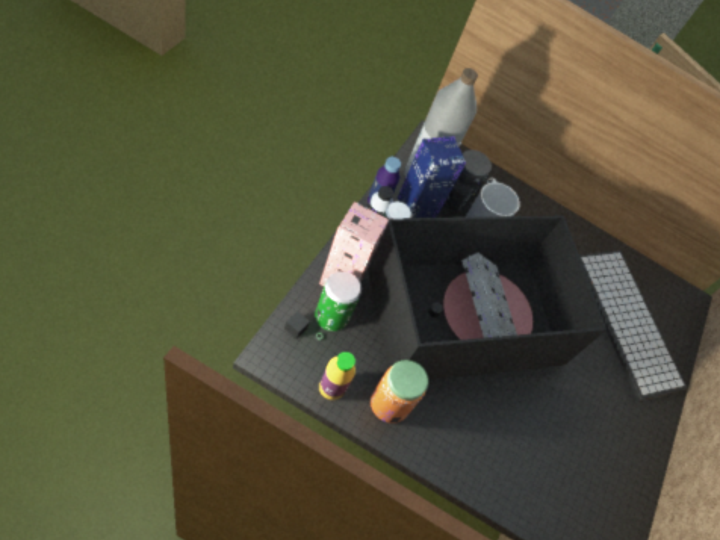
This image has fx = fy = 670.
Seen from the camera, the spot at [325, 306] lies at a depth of 4.0 feet.
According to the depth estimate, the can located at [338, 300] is 3.9 feet from the camera.
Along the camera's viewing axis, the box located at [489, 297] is 4.2 feet out.
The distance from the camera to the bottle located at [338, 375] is 3.7 feet.
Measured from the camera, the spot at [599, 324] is 4.0 feet away.
